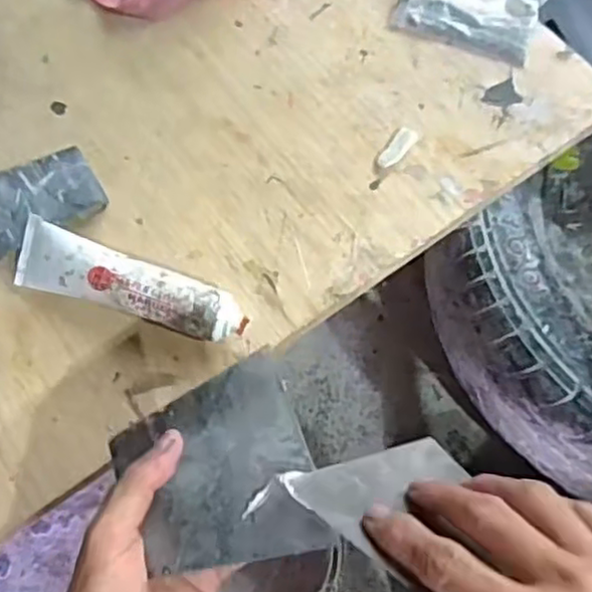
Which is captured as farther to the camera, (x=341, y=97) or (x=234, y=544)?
(x=341, y=97)

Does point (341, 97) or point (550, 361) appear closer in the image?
point (341, 97)

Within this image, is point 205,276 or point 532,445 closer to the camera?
point 205,276

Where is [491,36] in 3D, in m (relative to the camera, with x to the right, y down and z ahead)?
(0.162, -0.215, 0.578)

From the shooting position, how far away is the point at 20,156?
541 millimetres

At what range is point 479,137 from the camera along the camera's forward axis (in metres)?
0.549

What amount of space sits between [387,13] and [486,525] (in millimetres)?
454

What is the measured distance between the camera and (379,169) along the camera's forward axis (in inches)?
21.14

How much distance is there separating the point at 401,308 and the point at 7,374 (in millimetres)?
538

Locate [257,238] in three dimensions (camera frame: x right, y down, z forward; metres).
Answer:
(-0.029, -0.043, 0.515)

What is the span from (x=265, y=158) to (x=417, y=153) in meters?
0.118

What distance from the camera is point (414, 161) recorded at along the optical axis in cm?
53.9

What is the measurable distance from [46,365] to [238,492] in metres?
0.202

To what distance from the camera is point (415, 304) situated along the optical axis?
0.892 metres

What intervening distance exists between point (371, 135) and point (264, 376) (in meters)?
0.261

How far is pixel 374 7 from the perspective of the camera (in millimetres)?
597

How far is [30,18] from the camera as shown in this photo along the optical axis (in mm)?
602

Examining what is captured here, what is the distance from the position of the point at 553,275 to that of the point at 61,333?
46.0 cm

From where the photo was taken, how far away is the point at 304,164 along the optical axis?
0.539m

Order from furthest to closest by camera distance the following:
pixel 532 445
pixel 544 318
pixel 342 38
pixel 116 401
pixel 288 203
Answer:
pixel 532 445 → pixel 544 318 → pixel 342 38 → pixel 288 203 → pixel 116 401

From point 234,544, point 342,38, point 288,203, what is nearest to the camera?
point 234,544

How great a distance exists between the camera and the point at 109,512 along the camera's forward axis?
0.324 metres

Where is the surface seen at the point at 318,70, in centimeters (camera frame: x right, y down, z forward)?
(1.8, -18.7, 57.3)
